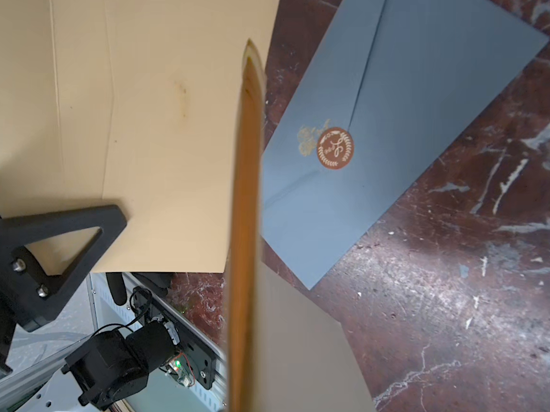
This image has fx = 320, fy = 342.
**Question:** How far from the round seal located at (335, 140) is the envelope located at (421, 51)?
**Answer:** They're about 7.2 centimeters apart.

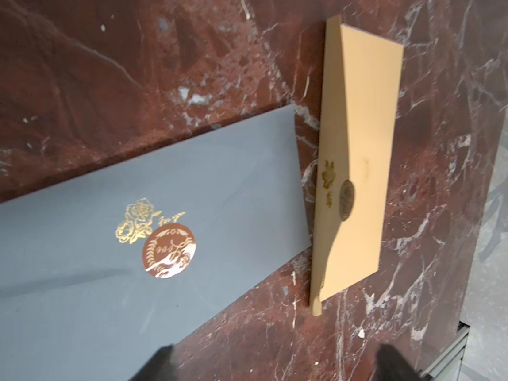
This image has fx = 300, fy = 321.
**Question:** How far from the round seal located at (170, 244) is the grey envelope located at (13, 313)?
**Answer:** They're about 7.0 centimeters apart.

